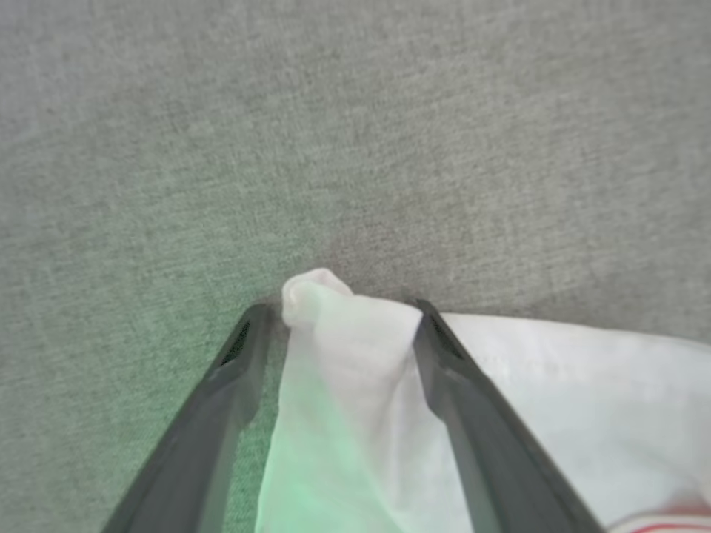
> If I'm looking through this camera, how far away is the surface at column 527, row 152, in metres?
0.104 metres or so.
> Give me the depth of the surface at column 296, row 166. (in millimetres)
Around 104 millimetres.
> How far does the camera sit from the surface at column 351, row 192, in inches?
About 4.1 inches from the camera.
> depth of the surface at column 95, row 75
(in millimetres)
Roughly 101 millimetres.
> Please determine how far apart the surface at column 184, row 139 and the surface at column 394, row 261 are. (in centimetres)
Somewhere around 7.0 centimetres.
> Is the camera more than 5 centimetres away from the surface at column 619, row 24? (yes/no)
yes
